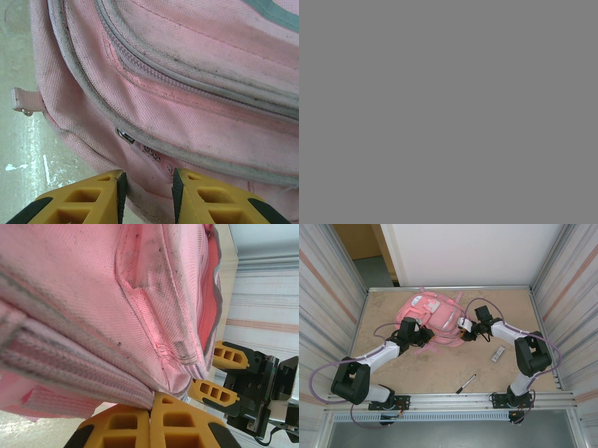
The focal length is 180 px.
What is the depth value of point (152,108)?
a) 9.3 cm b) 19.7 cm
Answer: a) 9.3 cm
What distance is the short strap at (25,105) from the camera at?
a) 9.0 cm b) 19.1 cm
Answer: a) 9.0 cm
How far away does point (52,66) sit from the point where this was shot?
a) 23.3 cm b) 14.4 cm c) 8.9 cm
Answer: c) 8.9 cm
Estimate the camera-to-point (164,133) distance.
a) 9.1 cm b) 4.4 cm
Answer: a) 9.1 cm
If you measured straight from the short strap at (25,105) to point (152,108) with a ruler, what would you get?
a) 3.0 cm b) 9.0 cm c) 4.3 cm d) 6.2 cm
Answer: d) 6.2 cm
